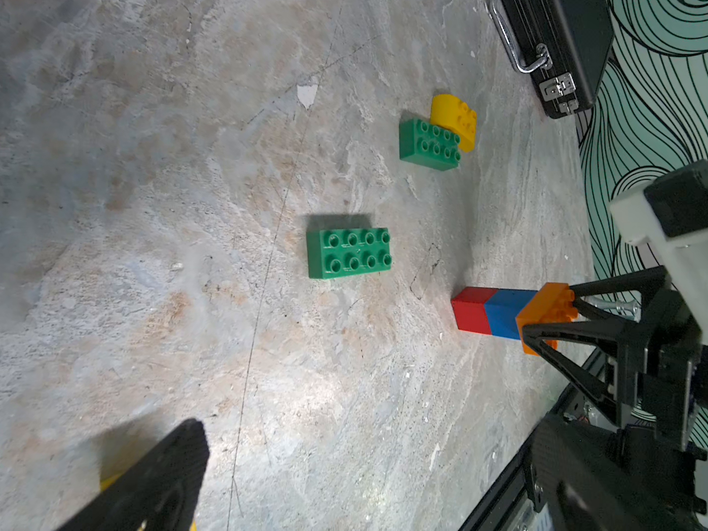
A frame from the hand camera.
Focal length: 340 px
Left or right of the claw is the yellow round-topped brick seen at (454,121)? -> right
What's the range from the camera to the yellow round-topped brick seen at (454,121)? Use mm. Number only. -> 336
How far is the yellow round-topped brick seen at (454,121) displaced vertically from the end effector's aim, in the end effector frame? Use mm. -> up 35
